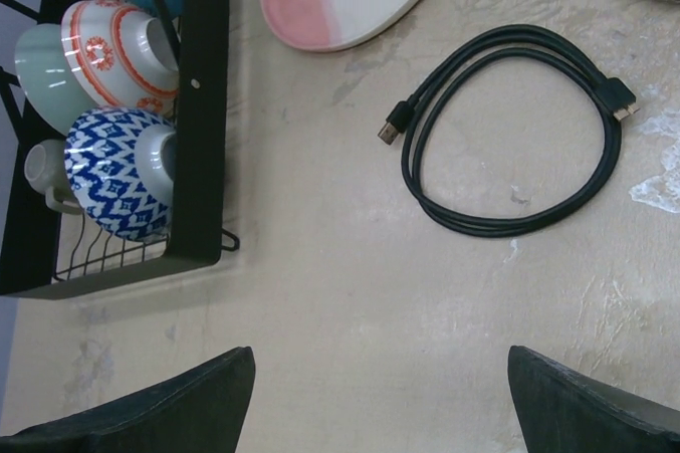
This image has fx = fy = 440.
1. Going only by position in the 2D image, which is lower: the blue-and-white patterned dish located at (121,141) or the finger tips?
the finger tips
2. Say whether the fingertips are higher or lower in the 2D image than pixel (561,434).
higher
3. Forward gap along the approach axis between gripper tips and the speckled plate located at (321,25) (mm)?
321 mm
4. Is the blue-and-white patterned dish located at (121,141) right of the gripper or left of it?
left
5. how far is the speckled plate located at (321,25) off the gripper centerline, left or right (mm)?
left 47 mm
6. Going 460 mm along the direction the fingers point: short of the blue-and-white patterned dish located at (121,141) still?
no
